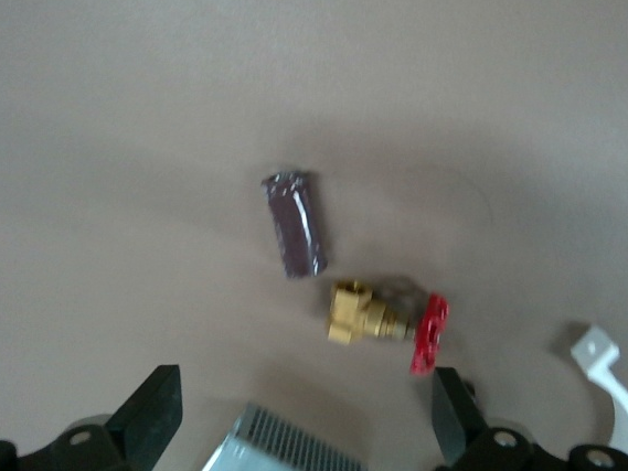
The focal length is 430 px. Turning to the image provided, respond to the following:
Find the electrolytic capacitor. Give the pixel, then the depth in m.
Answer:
[295, 224], 0.256 m

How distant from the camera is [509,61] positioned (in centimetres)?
23.6

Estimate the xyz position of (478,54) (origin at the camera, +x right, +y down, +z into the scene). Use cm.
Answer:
(9.4, -10.3, 23.7)

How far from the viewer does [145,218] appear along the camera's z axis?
0.286 meters

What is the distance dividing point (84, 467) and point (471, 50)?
0.828 ft

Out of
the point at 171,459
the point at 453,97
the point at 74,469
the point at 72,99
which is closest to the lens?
the point at 74,469

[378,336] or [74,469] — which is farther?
[378,336]

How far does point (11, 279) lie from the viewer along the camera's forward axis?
0.308 m

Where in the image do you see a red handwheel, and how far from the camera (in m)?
(429, 334), 0.252 m

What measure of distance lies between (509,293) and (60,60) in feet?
1.039

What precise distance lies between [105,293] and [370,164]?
0.204 meters

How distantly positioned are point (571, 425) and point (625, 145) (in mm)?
203

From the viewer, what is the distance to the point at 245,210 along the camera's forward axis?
27.8cm

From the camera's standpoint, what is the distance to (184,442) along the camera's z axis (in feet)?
1.113

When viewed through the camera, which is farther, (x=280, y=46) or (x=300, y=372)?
(x=300, y=372)

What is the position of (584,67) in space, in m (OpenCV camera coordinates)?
(0.154, -0.096, 0.233)

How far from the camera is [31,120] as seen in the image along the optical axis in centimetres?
27.2

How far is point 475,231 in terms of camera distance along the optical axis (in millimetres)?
268

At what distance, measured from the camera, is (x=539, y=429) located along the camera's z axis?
308mm
